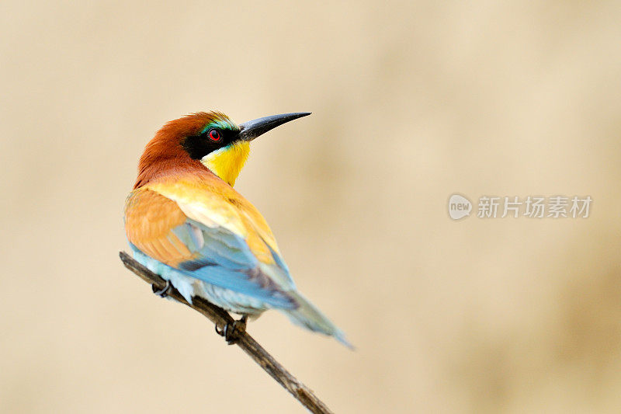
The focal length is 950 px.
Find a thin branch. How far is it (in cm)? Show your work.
Location: (237, 335)
Opposite edges: (120, 252), (331, 412)
Apparent size = sqrt((331 - 120)^2 + (412 - 252)^2) = 265 px
Actual size: about 15.1 cm
Distance from the camera = focal length * actual size / apparent size = 950 * 15.1 / 265 = 54.1 cm
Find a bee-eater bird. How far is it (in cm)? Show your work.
Location: (211, 221)
Opposite edges: (162, 128), (348, 345)
Apparent size = sqrt((348 - 162)^2 + (345 - 128)^2) = 286 px
Actual size: about 19.9 cm
Distance from the camera = focal length * actual size / apparent size = 950 * 19.9 / 286 = 66.1 cm
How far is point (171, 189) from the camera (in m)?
0.693
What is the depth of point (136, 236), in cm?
68.5
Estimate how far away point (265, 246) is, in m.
0.635
